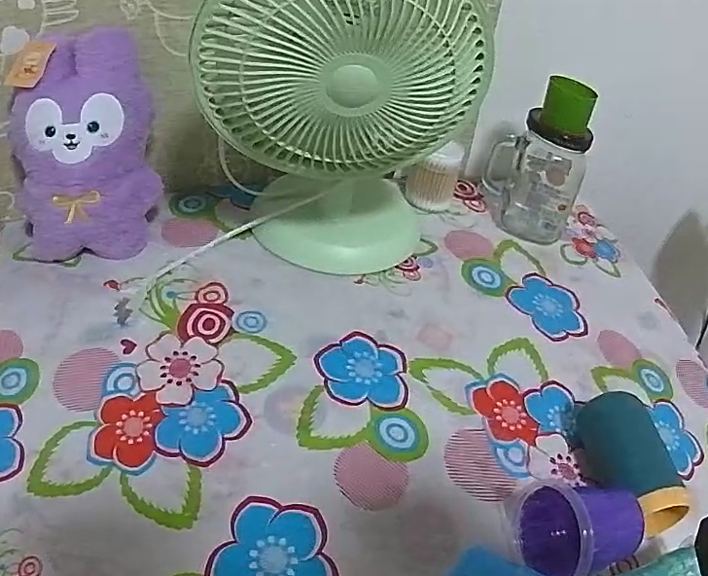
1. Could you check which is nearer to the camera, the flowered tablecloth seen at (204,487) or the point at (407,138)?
the flowered tablecloth seen at (204,487)
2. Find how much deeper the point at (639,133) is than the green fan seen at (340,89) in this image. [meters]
0.392 m
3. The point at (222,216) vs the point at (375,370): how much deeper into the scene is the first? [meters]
0.137 m
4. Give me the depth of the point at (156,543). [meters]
0.352 m
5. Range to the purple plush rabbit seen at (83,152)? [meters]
0.494 m
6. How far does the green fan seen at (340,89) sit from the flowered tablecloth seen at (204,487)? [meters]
0.296 m
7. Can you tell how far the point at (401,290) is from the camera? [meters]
0.574 m
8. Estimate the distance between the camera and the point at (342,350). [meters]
0.503 m
